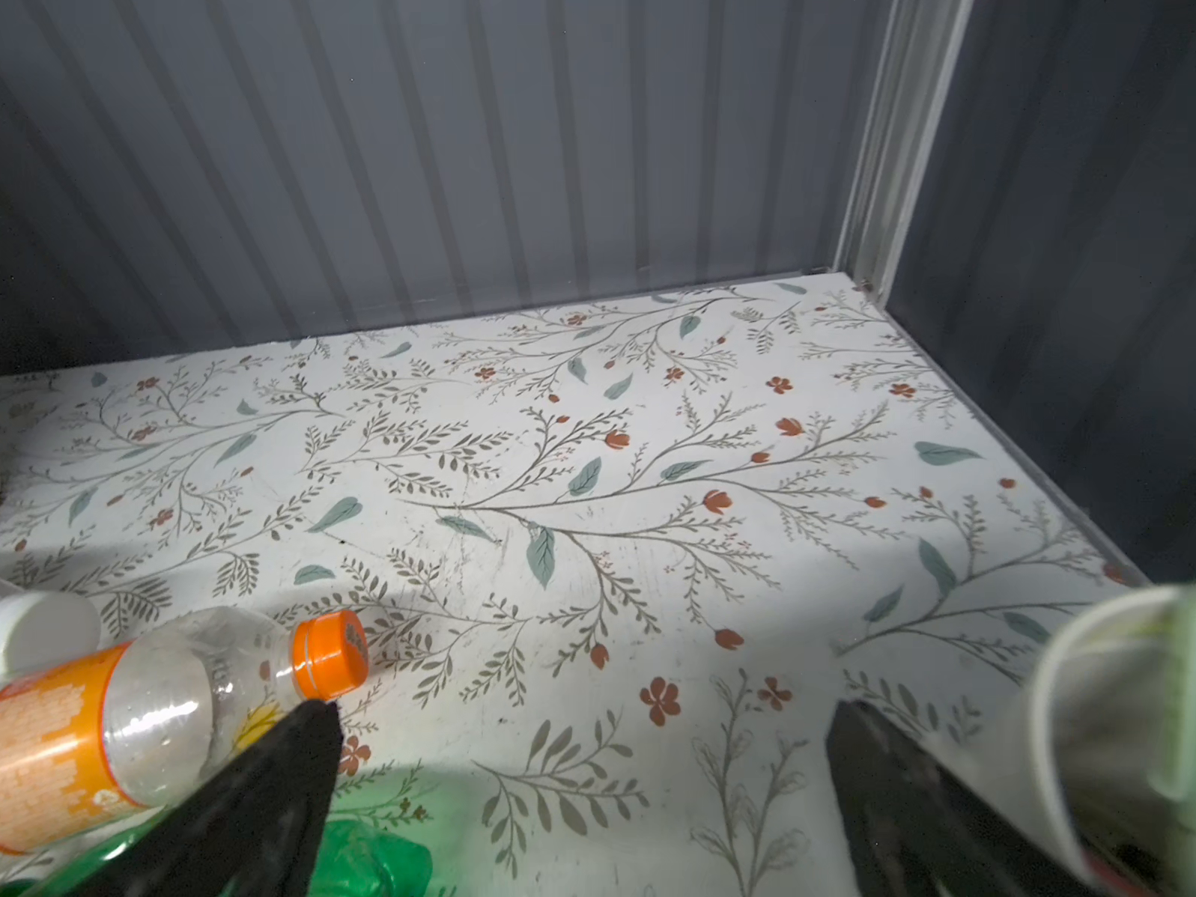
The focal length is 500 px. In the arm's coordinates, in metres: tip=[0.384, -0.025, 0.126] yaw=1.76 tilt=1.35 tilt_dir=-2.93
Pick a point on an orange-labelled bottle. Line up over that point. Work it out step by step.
Orange-labelled bottle: at (87, 732)
Going straight down, the gripper lands at: (623, 886)
Gap right in the picture ≈ -0.187 m
Gap up in the picture ≈ 0.033 m
Picture right, in the arm's axes = (cos(yaw), sin(yaw)) = (cos(1.76), sin(1.76)) = (-0.188, 0.982)
Picture up, in the arm's axes = (-sin(yaw), cos(yaw)) = (-0.982, -0.188)
Move = gap right · picture right + gap up · picture up = -0.187 · (-0.188, 0.982) + 0.033 · (-0.982, -0.188) = (0.003, -0.190) m
New position = tip + move = (0.384, -0.025) + (0.003, -0.190) = (0.387, -0.215) m
Distance to move = √(0.003² + (-0.190)²) = 0.190 m
Lined up before moving (within 0.02 m)? 0.190 ≥ 0.02, so no
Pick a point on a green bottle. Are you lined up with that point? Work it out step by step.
Green bottle: at (368, 857)
Going straight down, the gripper lands at: (623, 886)
Gap right in the picture ≈ -0.080 m
Gap up in the picture ≈ 0.003 m
Picture right, in the arm's axes = (cos(yaw), sin(yaw)) = (cos(1.76), sin(1.76)) = (-0.188, 0.982)
Picture up, in the arm's axes = (-sin(yaw), cos(yaw)) = (-0.982, -0.188)
Move = gap right · picture right + gap up · picture up = -0.080 · (-0.188, 0.982) + 0.003 · (-0.982, -0.188) = (0.012, -0.079) m
New position = tip + move = (0.384, -0.025) + (0.012, -0.079) = (0.396, -0.104) m
Distance to move = √(0.012² + (-0.079)²) = 0.080 m
Lined up (within 0.02 m)? 0.080 ≥ 0.02, so no
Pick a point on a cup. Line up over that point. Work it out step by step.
Cup: at (1108, 701)
Going straight down, the gripper lands at: (623, 886)
Gap right in the picture ≈ 0.125 m
Gap up in the picture ≈ 0.018 m
Picture right, in the arm's axes = (cos(yaw), sin(yaw)) = (cos(1.76), sin(1.76)) = (-0.188, 0.982)
Picture up, in the arm's axes = (-sin(yaw), cos(yaw)) = (-0.982, -0.188)
Move = gap right · picture right + gap up · picture up = 0.125 · (-0.188, 0.982) + 0.018 · (-0.982, -0.188) = (-0.041, 0.119) m
New position = tip + move = (0.384, -0.025) + (-0.041, 0.119) = (0.343, 0.094) m
Distance to move = √((-0.041)² + 0.119²) = 0.126 m
Lined up before moving (within 0.02 m)? 0.126 ≥ 0.02, so no
